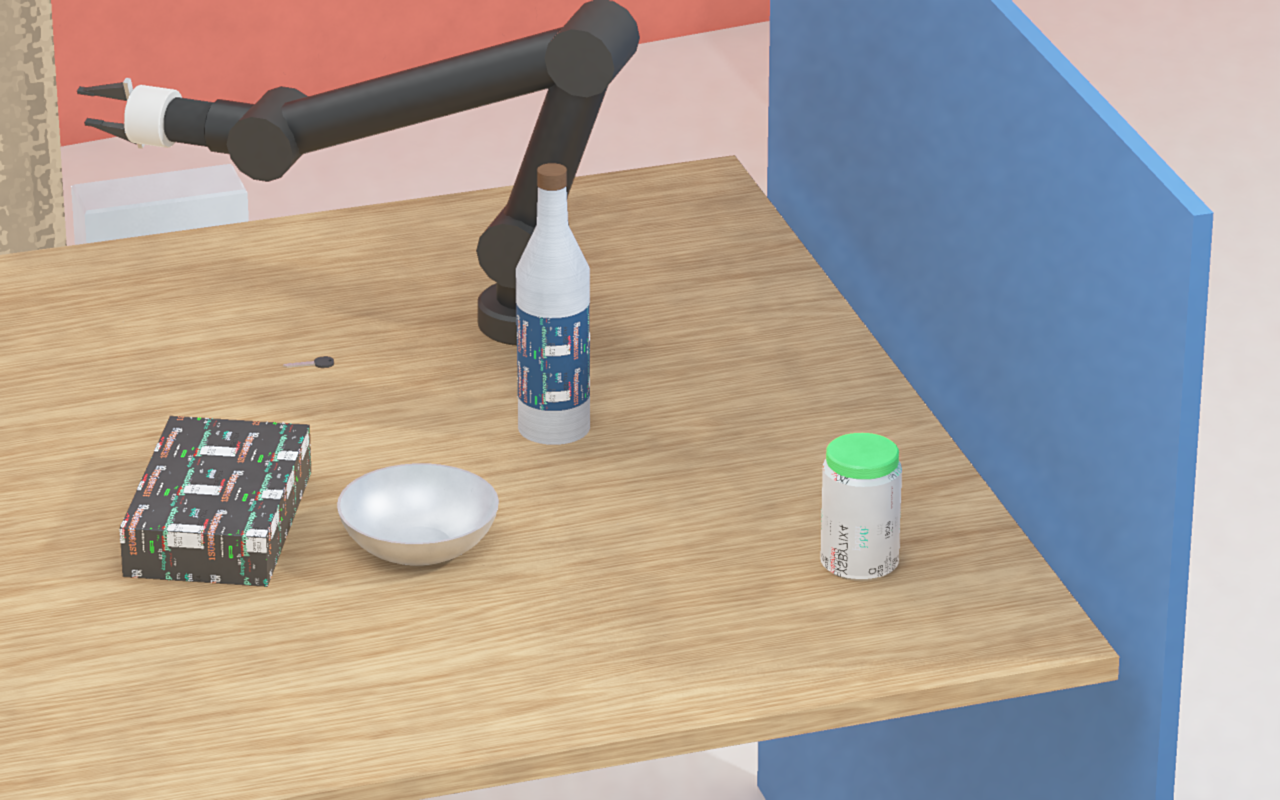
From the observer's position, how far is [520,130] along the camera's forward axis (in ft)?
25.048

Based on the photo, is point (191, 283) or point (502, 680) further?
point (191, 283)

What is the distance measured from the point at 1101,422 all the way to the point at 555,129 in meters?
0.721

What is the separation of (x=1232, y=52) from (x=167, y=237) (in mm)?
3079

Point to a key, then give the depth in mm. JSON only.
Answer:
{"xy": [316, 362], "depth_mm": 5011}

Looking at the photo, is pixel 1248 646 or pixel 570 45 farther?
pixel 1248 646

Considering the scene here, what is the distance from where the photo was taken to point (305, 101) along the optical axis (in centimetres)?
503.5

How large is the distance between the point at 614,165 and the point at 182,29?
742mm

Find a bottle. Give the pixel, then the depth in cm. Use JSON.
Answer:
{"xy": [553, 323], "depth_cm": 479.0}

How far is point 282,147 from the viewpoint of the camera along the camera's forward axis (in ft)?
16.502

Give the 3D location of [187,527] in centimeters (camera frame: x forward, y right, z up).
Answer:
(459.2, -44.8, -12.6)

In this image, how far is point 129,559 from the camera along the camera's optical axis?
460.9 cm

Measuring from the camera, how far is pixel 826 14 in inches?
205.19

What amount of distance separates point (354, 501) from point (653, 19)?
334.1 centimetres

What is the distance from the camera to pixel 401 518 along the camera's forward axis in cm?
470.9

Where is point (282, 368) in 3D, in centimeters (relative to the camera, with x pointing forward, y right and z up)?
(500.5, -38.5, 3.4)

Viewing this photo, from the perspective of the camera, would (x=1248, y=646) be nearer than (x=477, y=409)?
No

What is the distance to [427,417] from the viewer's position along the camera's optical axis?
491.0 cm

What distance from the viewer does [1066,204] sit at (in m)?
4.580
